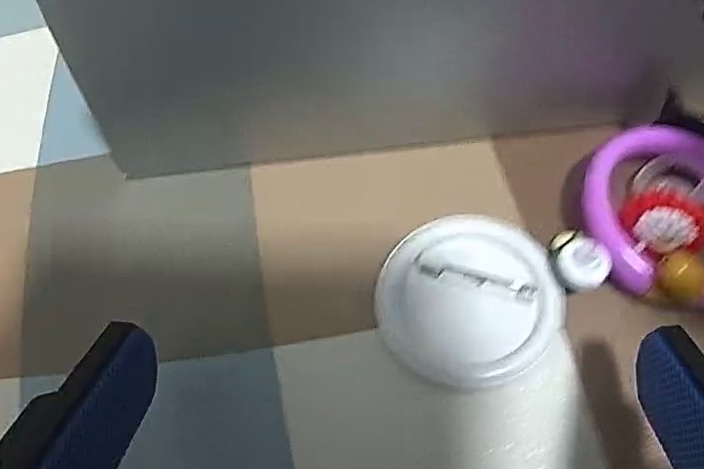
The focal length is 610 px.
Question: Rotate this picture by 180°. Which side is the white round badge on relative to the small white bead seen at (584, 262), right or left?
A. left
B. right
Answer: B

Question: Hit the white round badge from its right side, as seen in the image: would it move toward the picture's middle?
A. no
B. yes
Answer: B

